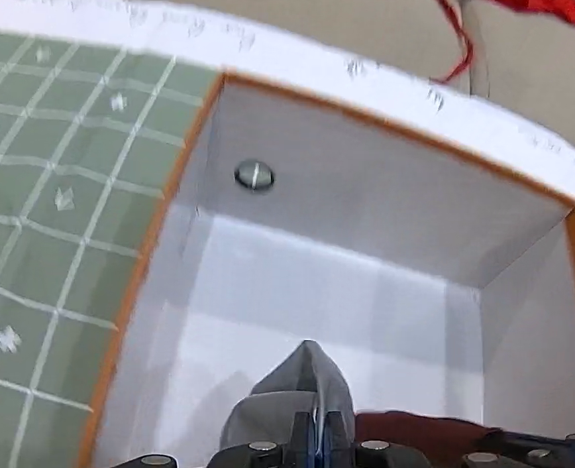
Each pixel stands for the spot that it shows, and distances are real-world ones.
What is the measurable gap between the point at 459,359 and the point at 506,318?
0.04 metres

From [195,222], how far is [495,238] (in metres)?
0.18

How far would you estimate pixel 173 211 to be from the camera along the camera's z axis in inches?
7.79

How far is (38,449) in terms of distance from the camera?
8.08 inches

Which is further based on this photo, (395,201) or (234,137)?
(395,201)

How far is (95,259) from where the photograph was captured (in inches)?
10.70

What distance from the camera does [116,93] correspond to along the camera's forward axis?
1.149ft

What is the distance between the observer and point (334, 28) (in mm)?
498

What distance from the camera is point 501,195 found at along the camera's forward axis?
25.1 centimetres

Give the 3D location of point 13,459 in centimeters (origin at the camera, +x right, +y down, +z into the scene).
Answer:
(-13.8, 10.4, 19.8)

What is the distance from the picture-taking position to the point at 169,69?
1.245 feet

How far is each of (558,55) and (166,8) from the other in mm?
548

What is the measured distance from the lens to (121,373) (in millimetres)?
157

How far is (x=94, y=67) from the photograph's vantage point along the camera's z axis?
0.36 meters

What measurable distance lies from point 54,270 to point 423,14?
1.743 feet

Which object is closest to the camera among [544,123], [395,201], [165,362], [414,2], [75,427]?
[75,427]

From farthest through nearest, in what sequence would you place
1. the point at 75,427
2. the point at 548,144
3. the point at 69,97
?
the point at 548,144 > the point at 69,97 > the point at 75,427

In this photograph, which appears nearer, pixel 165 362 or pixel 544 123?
pixel 165 362

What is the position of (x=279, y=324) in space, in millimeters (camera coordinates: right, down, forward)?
(-4, 51, 278)

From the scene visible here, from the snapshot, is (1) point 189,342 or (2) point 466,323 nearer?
(1) point 189,342

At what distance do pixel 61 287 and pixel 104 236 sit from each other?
4.1cm

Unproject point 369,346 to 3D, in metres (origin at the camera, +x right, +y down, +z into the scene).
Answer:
(0.049, 0.066, 0.285)

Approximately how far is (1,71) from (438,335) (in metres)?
0.39
